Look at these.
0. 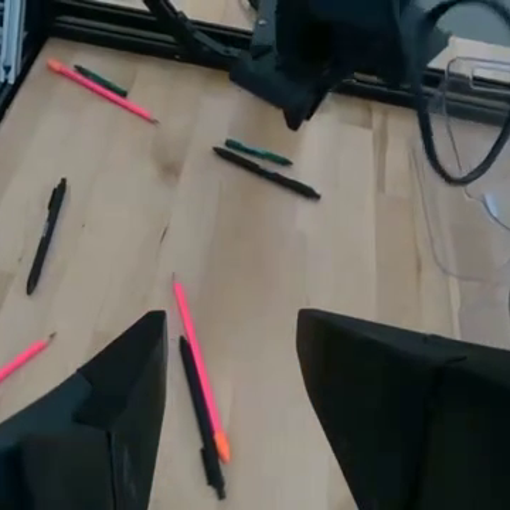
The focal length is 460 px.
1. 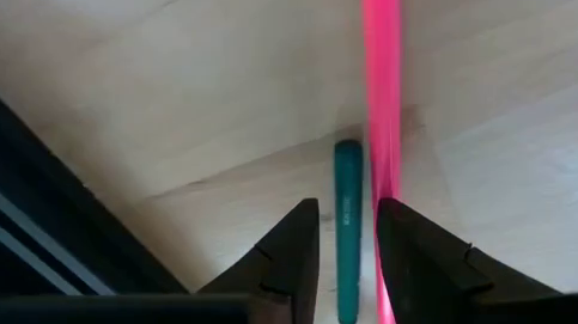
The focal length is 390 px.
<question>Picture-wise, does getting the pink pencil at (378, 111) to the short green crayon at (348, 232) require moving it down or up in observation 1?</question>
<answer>Down.</answer>
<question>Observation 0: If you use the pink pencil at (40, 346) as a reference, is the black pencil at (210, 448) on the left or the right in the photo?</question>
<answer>Right.</answer>
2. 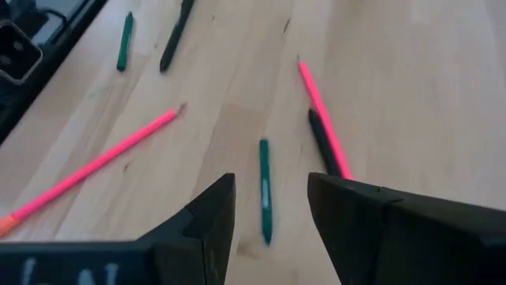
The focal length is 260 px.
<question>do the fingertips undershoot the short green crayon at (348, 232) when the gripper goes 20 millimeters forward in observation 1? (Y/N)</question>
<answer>N.</answer>
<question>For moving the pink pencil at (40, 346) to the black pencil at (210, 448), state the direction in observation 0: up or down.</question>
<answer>Down.</answer>
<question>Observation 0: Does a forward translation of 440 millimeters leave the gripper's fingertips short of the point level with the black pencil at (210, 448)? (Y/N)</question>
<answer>N.</answer>
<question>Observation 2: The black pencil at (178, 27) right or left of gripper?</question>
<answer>Left.</answer>
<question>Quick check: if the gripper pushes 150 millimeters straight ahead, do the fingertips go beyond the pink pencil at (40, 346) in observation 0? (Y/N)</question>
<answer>N.</answer>
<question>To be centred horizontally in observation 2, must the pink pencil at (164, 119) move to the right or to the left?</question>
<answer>Right.</answer>
